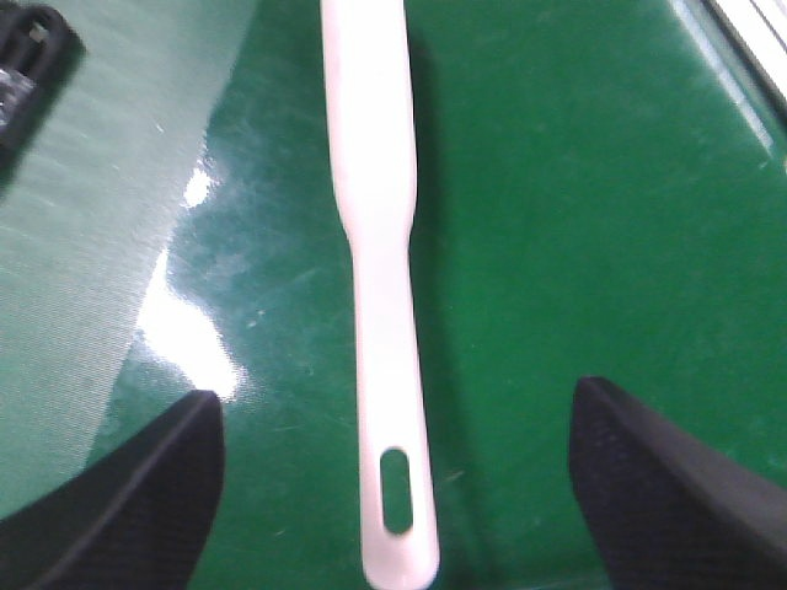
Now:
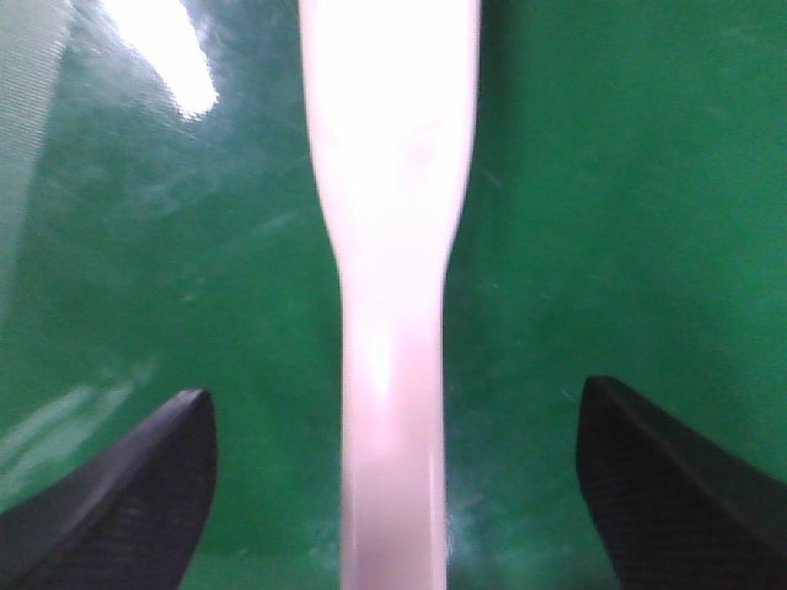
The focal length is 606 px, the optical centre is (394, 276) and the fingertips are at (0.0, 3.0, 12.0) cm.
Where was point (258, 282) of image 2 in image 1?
[297, 311]
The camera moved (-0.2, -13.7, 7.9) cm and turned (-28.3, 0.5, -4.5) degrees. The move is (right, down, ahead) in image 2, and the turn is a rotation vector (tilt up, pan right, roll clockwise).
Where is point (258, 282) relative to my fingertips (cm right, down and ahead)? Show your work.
Match in image 1: (297, 311)
Lens distortion: small
Corrected for the turn = (297, 311) rotated by (28.3, -0.5, 4.5) degrees = (291, -16)
Shift in y = -16 - 282 = -298 px
Pixels from centre = -16 - 276 = -292 px
Depth = (focal length * move down - pixels from centre * move ahead) / shift = (606 * (-13.7) - (-292) * 7.9) / (-298) = (-8302.2 - (-2306.8)) / (-298) = -5995.4 / (-298) = 20.1 cm
Right of the camera = (x - centre x) * depth / focal length = (258 - 394) * 20.1 / 606 = -4.5 cm
Down from the camera = (y - centre y) * depth / focal length = (282 - 276) * 20.1 / 606 = 0.2 cm
From the fingertips = (right, down, depth) - fingertips = (-4.5, 0.2, 20.1) - (0.0, 3.0, 12.0) = (-4.5, -2.8, 8.1) cm
Between the fingers? no
